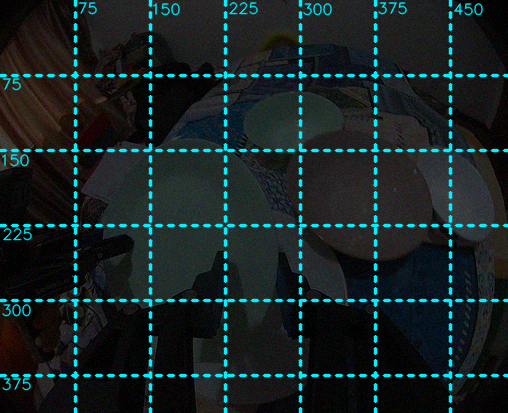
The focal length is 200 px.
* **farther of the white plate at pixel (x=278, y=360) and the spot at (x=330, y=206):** The spot at (x=330, y=206).
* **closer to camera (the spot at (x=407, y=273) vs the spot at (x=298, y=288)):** The spot at (x=298, y=288).
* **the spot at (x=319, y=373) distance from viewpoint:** 4.0 cm.
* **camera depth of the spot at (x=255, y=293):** 10.8 cm.
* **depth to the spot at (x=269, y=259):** 10.8 cm.
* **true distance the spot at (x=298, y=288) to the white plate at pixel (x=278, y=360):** 10.7 cm.
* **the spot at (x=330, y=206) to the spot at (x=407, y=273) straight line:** 11.8 cm.
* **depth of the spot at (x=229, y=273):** 12.0 cm.
